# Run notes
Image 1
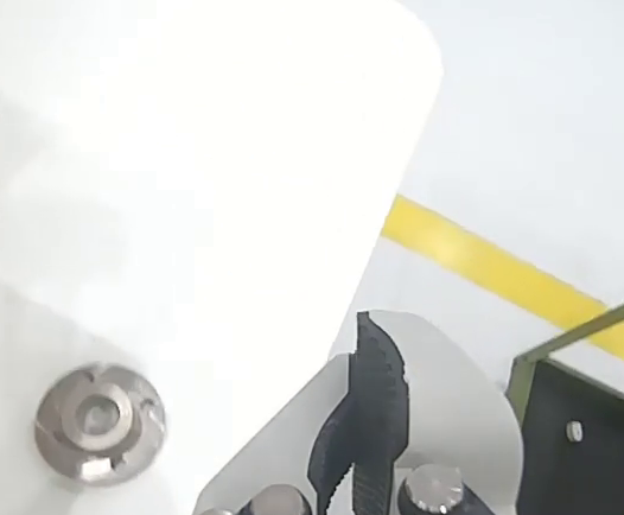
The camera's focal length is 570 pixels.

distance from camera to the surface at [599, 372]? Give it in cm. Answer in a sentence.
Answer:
The distance from the camera to the surface at [599, 372] is 104.7 centimeters.
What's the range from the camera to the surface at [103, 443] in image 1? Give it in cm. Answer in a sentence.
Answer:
The surface at [103, 443] in image 1 is at a depth of 26.1 centimeters.
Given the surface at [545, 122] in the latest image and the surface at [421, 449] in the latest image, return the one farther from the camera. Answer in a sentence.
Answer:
Comparing how far the surface at [545, 122] in the latest image and the surface at [421, 449] in the latest image are from the camera, the farther is the surface at [545, 122] in the latest image.
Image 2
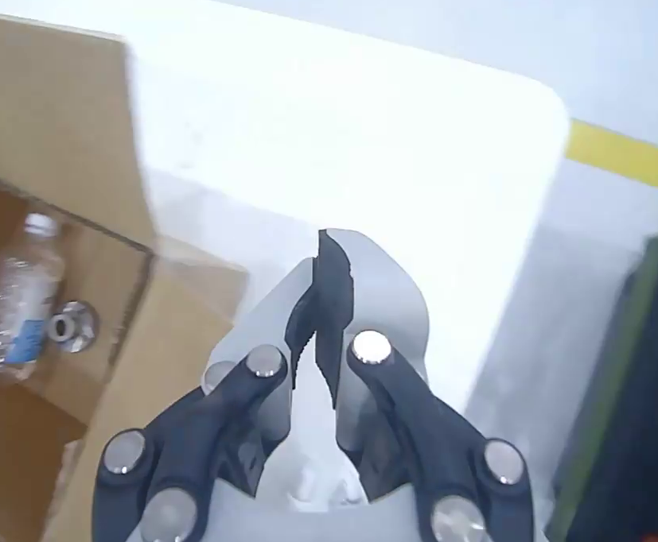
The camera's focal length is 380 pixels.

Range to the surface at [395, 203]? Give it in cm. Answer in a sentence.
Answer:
The distance between the lens and the surface at [395, 203] is 37.3 centimeters.
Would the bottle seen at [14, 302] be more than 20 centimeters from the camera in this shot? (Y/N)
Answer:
Y
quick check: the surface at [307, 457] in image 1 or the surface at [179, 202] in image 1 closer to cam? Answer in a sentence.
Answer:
Comparing the surface at [307, 457] in image 1 with the surface at [179, 202] in image 1, the nearer to the camera is the surface at [307, 457] in image 1.
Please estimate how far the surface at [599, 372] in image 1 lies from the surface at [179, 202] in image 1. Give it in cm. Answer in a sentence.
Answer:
Taking depth into account, the surface at [599, 372] in image 1 and the surface at [179, 202] in image 1 are 98.6 centimeters apart.
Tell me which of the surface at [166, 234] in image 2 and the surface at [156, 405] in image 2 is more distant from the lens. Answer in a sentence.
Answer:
Ranking the surface at [166, 234] in image 2 and the surface at [156, 405] in image 2 by depth, the farther comes out as the surface at [166, 234] in image 2.
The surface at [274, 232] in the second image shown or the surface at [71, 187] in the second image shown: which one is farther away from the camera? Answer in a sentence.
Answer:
Of the pair the surface at [274, 232] in the second image shown and the surface at [71, 187] in the second image shown, the one farther out is the surface at [274, 232] in the second image shown.
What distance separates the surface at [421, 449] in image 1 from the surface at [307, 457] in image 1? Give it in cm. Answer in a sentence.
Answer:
The segment joining the surface at [421, 449] in image 1 and the surface at [307, 457] in image 1 has a length of 2.0 centimeters.
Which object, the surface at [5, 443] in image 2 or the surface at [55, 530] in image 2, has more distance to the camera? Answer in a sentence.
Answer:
Of the surface at [5, 443] in image 2 and the surface at [55, 530] in image 2, the more distant from the viewpoint is the surface at [5, 443] in image 2.
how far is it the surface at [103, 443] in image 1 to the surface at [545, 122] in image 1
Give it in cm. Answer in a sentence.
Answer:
The surface at [103, 443] in image 1 and the surface at [545, 122] in image 1 sit about 125.9 centimeters from each other.
